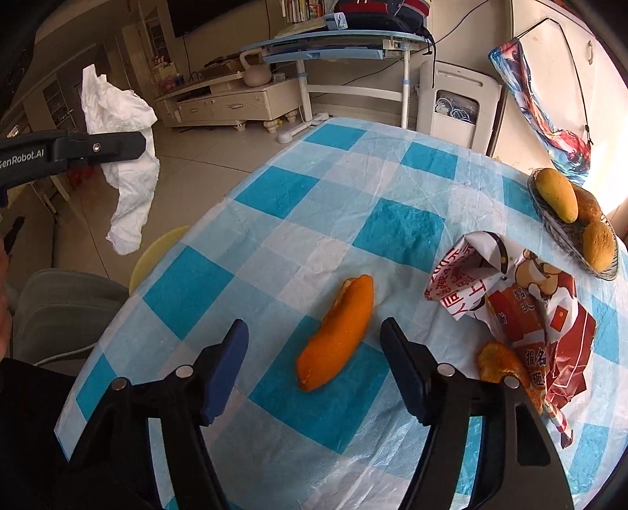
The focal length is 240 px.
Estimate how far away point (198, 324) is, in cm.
13.1
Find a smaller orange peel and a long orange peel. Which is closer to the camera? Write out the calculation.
Smaller orange peel: at (502, 365), depth ~ 8.3 cm
Long orange peel: at (337, 334), depth ~ 10.5 cm
Comparison: 8.3 < 10.5
Answer: smaller orange peel
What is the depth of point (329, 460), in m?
0.083
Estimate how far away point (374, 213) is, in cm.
17.0
